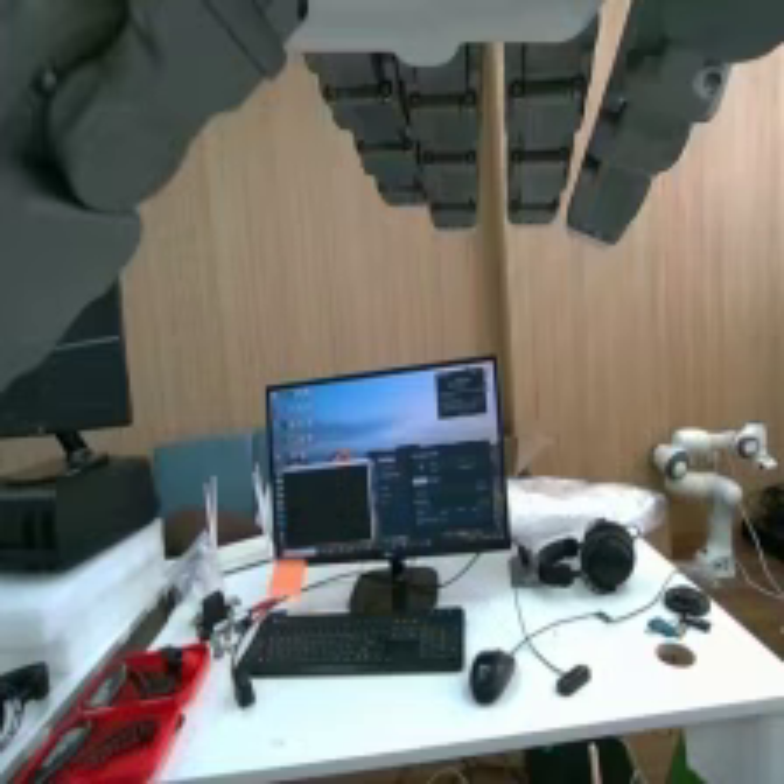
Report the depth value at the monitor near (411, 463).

1077 mm

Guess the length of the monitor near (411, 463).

531 mm

